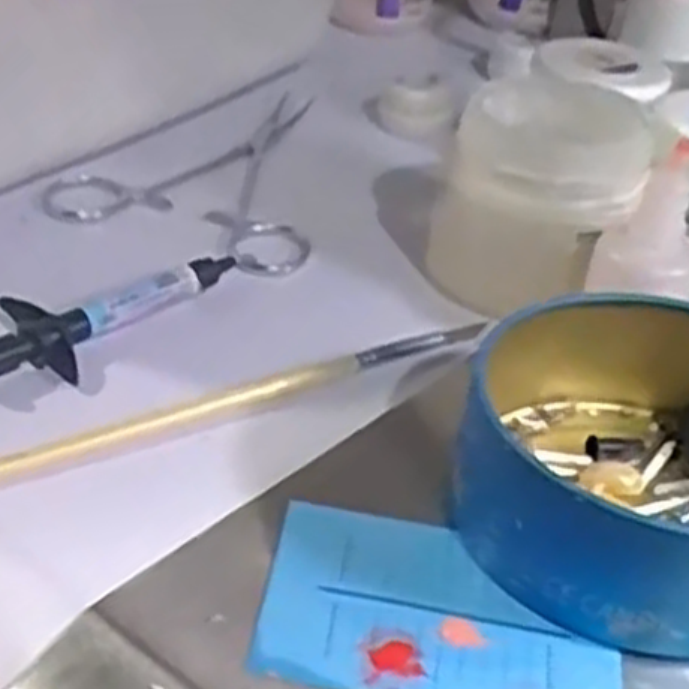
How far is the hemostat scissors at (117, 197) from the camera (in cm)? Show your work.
Opposite edges: (41, 207), (312, 98)
True size across the view ~ 11.1 cm
Size in the image = sqrt((312 - 41)**2 + (207 - 98)**2) = 292 px
Focal length ~ 1130 px
Distance from the camera = focal length * true size / size in the image = 1130 * 11.1 / 292 = 43.0 cm
